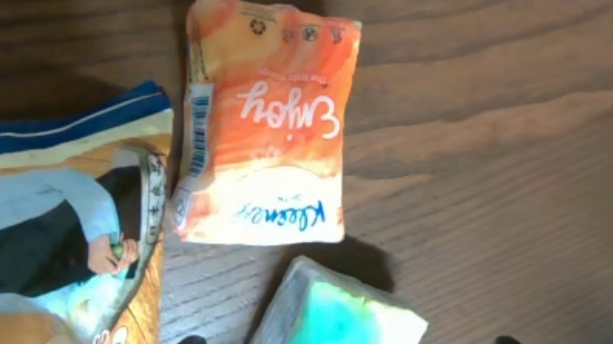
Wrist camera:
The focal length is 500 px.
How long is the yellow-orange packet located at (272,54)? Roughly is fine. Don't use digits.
Sixty-nine millimetres
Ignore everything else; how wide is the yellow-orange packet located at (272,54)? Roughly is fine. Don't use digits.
Forty-five millimetres
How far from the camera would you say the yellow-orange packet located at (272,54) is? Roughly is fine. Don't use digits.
One hundred forty-two millimetres
